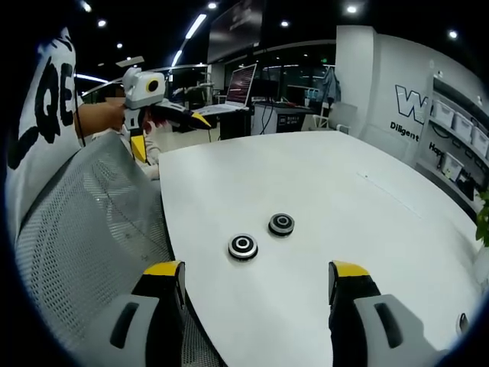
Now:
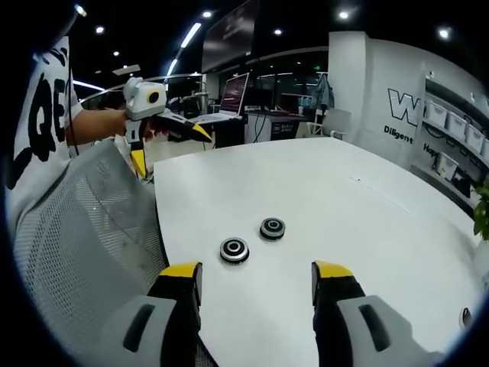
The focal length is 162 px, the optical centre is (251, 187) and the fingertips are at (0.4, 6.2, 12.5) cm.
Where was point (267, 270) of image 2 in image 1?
[276, 267]
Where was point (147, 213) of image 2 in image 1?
[152, 206]
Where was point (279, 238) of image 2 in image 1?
[288, 234]
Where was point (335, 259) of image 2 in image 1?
[348, 259]
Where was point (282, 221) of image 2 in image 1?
[291, 217]
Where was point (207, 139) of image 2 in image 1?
[207, 127]
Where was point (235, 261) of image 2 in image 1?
[243, 258]
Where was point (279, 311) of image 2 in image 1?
[288, 309]
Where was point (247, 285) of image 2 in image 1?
[255, 282]
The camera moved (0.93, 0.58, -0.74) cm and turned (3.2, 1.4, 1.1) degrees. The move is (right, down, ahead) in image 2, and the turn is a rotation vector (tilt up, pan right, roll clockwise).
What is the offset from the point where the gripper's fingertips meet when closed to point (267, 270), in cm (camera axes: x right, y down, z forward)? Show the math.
Match in image 1: (276, 267)
Lens distortion: small
Without the rotation = (276, 267) rotated by (-3.2, -1.4, -1.1) degrees = (274, 278)
Shift in y = 278 - 270 = 8 px, too small to triangulate
Estimated depth: about 21.0 cm
Right of the camera: about 2.3 cm
Down from the camera: about 11.9 cm
From the fingertips = (right, down, depth) - fingertips = (2.3, 11.9, 21.0) - (0.4, 6.2, 12.5) = (1.9, 5.7, 8.5) cm
If I closed now, would that point be between the fingertips? no
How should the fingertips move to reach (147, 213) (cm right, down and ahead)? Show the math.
Match in image 1: (152, 206)
Lens distortion: too large to triangulate
Estimated depth: about 27.3 cm
Right of the camera: about -21.0 cm
Down from the camera: about 5.3 cm
From the fingertips = (right, down, depth) - fingertips = (-21.0, 5.3, 27.3) - (0.4, 6.2, 12.5) = (-21.4, -0.9, 14.8) cm
If I closed now, would that point be between the fingertips? no
